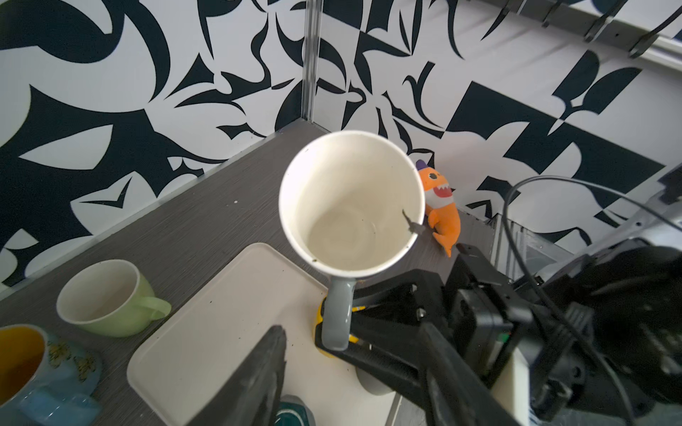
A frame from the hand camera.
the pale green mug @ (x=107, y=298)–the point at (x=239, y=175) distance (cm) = 34.6
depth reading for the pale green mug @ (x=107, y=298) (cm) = 36.0
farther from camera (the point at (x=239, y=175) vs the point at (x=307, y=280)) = point at (x=239, y=175)
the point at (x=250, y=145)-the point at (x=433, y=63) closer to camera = point at (x=433, y=63)
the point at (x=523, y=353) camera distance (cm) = 12.9
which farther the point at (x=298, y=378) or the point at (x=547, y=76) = point at (x=547, y=76)
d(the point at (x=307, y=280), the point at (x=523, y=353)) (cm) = 40.7
